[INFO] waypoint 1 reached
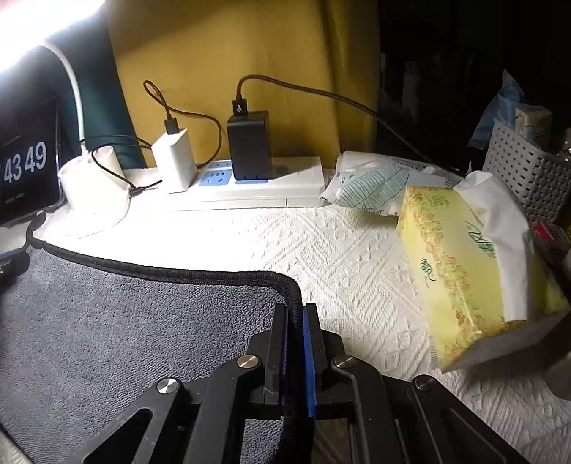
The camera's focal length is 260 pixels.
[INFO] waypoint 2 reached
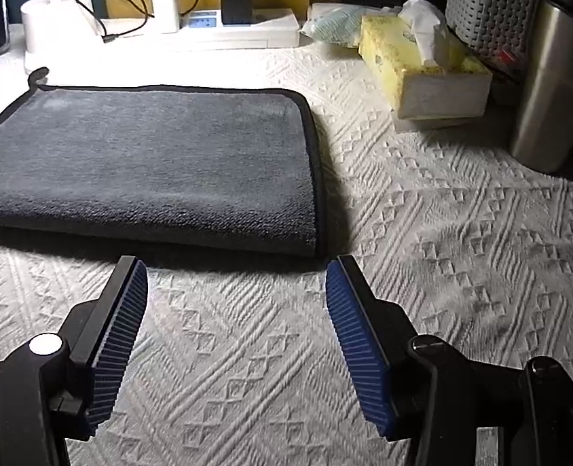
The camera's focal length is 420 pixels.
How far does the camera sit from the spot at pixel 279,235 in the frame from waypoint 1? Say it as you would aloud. Twenty-four centimetres
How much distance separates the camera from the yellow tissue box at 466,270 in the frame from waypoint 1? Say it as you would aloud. Eleven centimetres
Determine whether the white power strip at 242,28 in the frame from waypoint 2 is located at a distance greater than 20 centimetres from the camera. Yes
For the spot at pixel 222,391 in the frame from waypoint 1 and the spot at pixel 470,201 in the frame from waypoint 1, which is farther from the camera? The spot at pixel 470,201 in the frame from waypoint 1
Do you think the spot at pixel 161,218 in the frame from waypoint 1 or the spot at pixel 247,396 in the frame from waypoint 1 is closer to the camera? The spot at pixel 247,396 in the frame from waypoint 1
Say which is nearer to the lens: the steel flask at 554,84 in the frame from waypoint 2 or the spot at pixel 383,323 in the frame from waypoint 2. The spot at pixel 383,323 in the frame from waypoint 2
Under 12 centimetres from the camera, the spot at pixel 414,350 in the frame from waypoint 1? No
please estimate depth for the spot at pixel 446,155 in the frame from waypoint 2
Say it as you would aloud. Thirty-five centimetres
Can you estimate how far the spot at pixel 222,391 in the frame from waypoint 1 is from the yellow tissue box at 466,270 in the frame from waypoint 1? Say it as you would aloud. Thirteen centimetres
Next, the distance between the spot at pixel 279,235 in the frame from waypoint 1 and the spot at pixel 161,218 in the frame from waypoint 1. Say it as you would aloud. Fourteen centimetres
